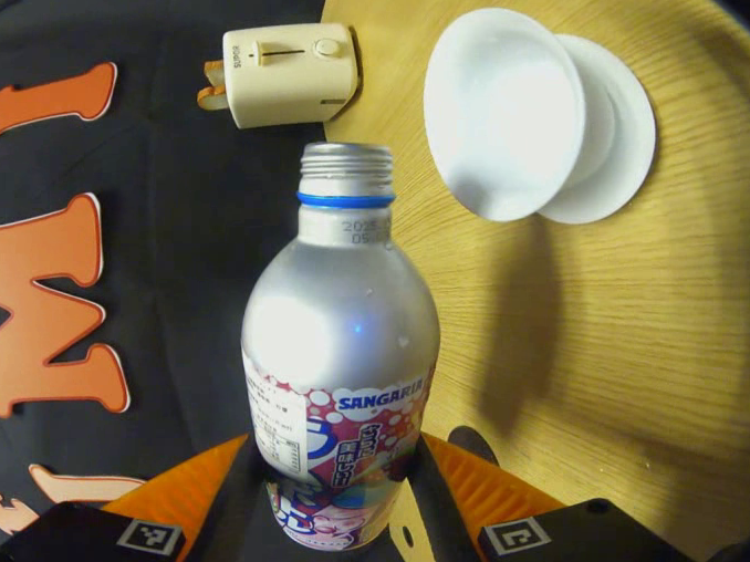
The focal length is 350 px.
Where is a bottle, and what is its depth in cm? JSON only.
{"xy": [340, 341], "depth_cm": 8.3}
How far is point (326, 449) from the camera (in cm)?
9.4
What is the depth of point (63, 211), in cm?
40.6
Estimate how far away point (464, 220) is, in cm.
21.1
